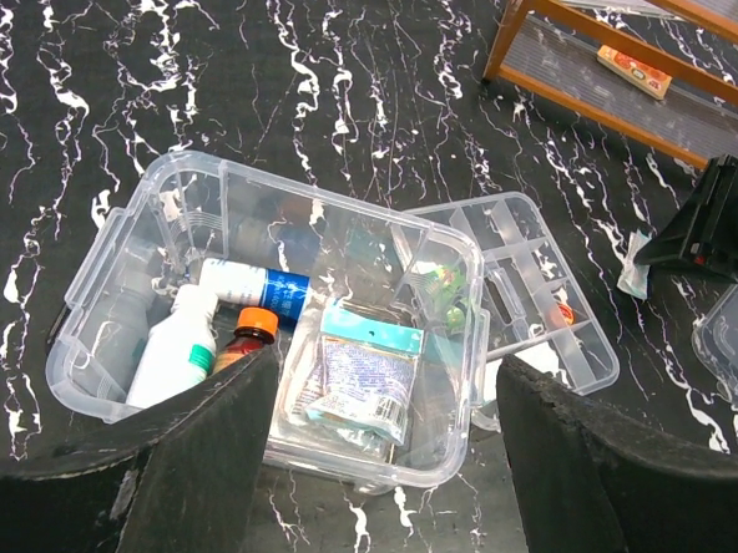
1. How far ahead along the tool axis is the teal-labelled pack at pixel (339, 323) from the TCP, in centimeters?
Around 14.9 centimeters to go.
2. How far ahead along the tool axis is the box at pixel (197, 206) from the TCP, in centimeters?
Around 18.0 centimeters to go.
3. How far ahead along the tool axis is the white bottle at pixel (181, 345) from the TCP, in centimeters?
Around 10.5 centimeters to go.
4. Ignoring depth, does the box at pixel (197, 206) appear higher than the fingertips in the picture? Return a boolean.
True.
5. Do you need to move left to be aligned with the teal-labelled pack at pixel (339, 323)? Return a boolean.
true
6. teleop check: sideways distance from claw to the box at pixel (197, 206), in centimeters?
13.0 centimeters to the left, roughly.
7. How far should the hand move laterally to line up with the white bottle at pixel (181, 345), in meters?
Should be 0.138 meters to the left.
